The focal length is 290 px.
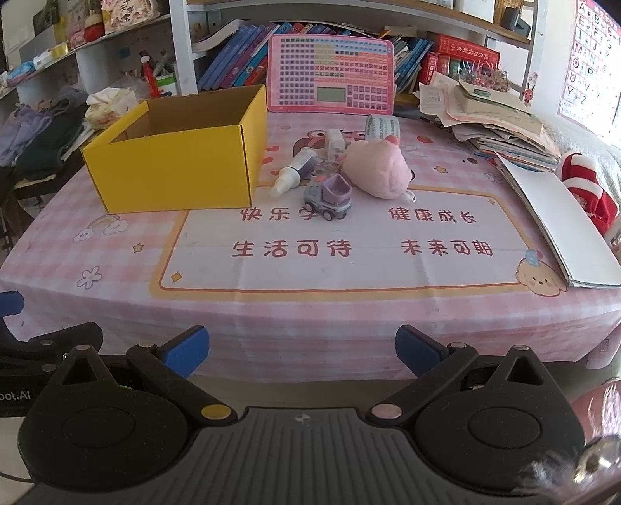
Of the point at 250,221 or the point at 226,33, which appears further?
the point at 226,33

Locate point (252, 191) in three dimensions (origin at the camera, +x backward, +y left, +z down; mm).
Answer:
(-380, 65, -89)

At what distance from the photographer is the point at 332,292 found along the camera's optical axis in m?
0.290

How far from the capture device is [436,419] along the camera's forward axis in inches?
1.99

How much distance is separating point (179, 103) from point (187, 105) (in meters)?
0.017

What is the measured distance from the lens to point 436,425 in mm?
49

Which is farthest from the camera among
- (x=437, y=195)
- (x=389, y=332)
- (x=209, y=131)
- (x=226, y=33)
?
(x=226, y=33)

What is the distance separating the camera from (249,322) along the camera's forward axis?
27.4 cm

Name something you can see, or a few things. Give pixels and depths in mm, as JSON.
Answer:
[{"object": "small white box", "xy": [335, 143], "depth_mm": 444}, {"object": "pink plush toy", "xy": [379, 167], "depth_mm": 349}, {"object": "open yellow cardboard box", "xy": [175, 171], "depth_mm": 334}, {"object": "white dropper bottle", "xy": [293, 175], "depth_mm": 393}, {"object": "paper roll", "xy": [382, 126], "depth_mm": 419}, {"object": "small grey-and-purple toy truck", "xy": [330, 198], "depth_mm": 347}]

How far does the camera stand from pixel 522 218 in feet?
1.261

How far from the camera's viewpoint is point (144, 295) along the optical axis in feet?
0.927

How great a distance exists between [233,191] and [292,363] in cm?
22.4

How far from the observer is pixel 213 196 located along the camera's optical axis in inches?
14.41

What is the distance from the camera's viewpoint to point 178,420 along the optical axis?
0.050 m

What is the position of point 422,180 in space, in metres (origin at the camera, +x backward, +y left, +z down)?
(-0.441, -0.202, -0.129)

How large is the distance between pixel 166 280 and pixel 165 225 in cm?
9.9

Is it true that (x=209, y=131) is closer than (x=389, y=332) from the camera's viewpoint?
No

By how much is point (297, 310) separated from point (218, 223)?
0.165 meters
